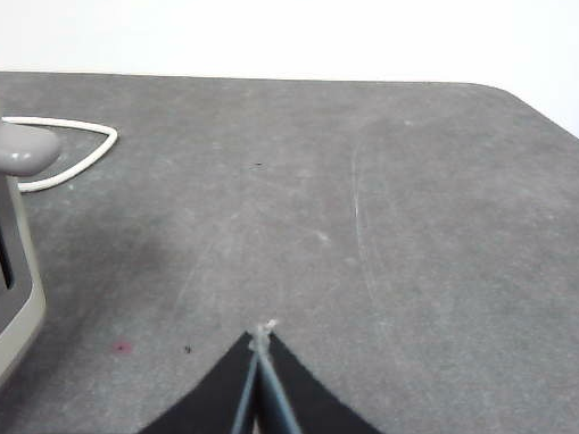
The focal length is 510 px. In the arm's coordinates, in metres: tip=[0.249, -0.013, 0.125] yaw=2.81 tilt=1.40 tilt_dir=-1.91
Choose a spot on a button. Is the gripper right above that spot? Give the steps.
Button: pixel (8, 149)
Where the gripper would land: below the picture
Error right in the picture ≈ -0.096 m
Error up in the picture ≈ 0.079 m
Picture right, in the arm's axes = (cos(yaw), sin(yaw)) = (cos(2.81), sin(2.81)) = (-0.946, 0.326)
Picture up, in the arm's axes = (-sin(yaw), cos(yaw)) = (-0.326, -0.946)
Move = error right * picture right + error up * picture up = -0.096 * (-0.946, 0.326) + 0.079 * (-0.326, -0.946) = (0.065, -0.106) m
Goal = tip + move = (0.249, -0.013) + (0.065, -0.106) = (0.314, -0.119) m
Length of the move = sqrt(0.065^2 + (-0.106)^2) = 0.124 m
Lined up (within 0.02 m)? 0.124 >= 0.02, so no
